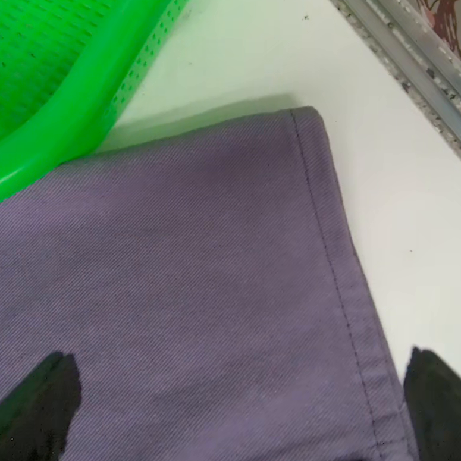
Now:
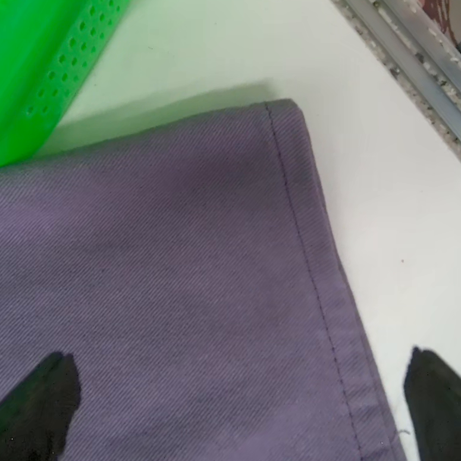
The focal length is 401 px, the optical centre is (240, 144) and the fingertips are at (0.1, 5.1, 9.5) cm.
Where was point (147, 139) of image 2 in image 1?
[189, 139]
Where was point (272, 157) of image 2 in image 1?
[296, 156]
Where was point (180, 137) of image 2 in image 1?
[217, 138]
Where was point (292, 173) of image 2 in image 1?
[313, 170]
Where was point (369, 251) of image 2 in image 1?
[379, 239]
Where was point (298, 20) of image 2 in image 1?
[319, 39]
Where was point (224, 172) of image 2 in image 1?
[254, 168]
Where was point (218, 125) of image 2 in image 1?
[249, 128]
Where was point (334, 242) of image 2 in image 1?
[348, 230]
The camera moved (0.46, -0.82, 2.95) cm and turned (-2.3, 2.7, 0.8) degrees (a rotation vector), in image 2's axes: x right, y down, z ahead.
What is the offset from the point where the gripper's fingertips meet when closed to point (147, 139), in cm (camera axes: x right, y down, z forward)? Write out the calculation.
Same point in image 1: (189, 139)
Lens distortion: small
With the camera's turn undone = (189, 139) rotated by (2.3, -2.7, -0.8) degrees = (169, 124)
Shift in x = 169 - 147 = 22 px
Pixels from centre = 169 - 240 = -71 px
Depth = (focal length * move right - pixels from centre * move ahead) / shift = (401 * 0.46 - (-71) * 2.95) / 22 = (184.46 - (-209.45)) / 22 = 393.91 / 22 = 17.9 cm
Right of the camera = (x - centre x) * depth / focal length = (147 - 240) * 17.9 / 401 = -4.2 cm
Down from the camera = (y - centre y) * depth / focal length = (139 - 144) * 17.9 / 401 = -0.2 cm
From the fingertips = (right, down, depth) - fingertips = (-4.2, -0.2, 17.9) - (0.1, 5.1, 9.5) = (-4.3, -5.3, 8.4) cm
If I closed now, would that point be between the fingertips? no
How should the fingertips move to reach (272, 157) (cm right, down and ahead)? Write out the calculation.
Same point in image 1: (296, 156)
Lens distortion: small
With the camera's turn undone = (296, 156) rotated by (2.3, -2.7, -0.8) degrees = (277, 139)
Shift in y = 139 - 157 = -18 px
Pixels from centre = 139 - 144 = -5 px
Depth = (focal length * move down - pixels from centre * move ahead) / shift = (401 * (-0.82) - (-5) * 2.95) / (-18) = (-328.82 - (-14.75)) / (-18) = -314.07 / (-18) = 17.4 cm
Right of the camera = (x - centre x) * depth / focal length = (272 - 240) * 17.4 / 401 = 1.4 cm
Down from the camera = (y - centre y) * depth / focal length = (157 - 144) * 17.4 / 401 = 0.6 cm
From the fingertips = (right, down, depth) - fingertips = (1.4, 0.6, 17.4) - (0.1, 5.1, 9.5) = (1.3, -4.5, 7.9) cm
If I closed now, would that point be between the fingertips? no
